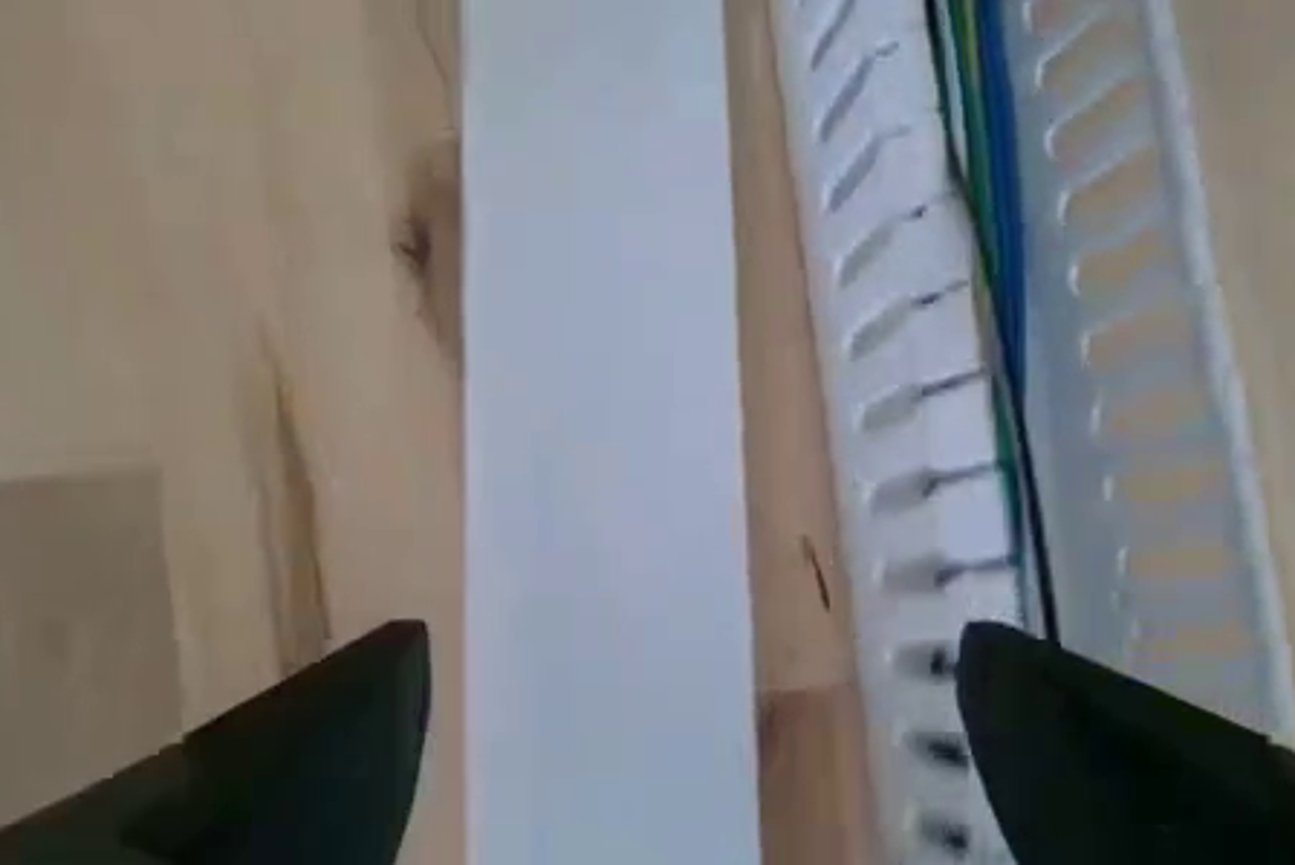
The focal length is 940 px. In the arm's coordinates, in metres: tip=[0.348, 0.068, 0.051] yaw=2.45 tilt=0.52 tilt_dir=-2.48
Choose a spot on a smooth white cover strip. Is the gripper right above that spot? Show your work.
Smooth white cover strip: pixel (611, 716)
Going straight down, the gripper lands at: (635, 666)
Error right in the image ≈ -0.004 m
Error up in the image ≈ -0.009 m
Image right, in the arm's axes = (cos(yaw), sin(yaw)) = (cos(2.45), sin(2.45)) = (-0.770, 0.638)
Image up, in the arm's axes = (-sin(yaw), cos(yaw)) = (-0.638, -0.770)
Move = error right × image right + error up × image up = -0.004 × (-0.770, 0.638) + (-0.009) × (-0.638, -0.770) = (0.009, 0.004) m
New position = tip + move = (0.348, 0.068) + (0.009, 0.004) = (0.357, 0.072) m
Length of the move = √(0.009² + 0.004²) = 0.010 m
Lined up (within 0.02 m)? 0.010 < 0.02, so yes
